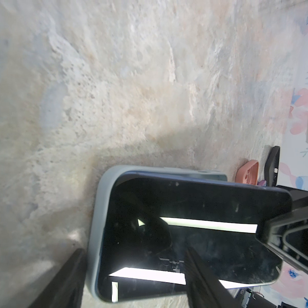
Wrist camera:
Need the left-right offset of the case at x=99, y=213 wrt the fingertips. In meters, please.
Roughly 0.018 meters left for the case at x=99, y=213.
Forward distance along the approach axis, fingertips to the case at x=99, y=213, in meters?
0.009 meters forward.
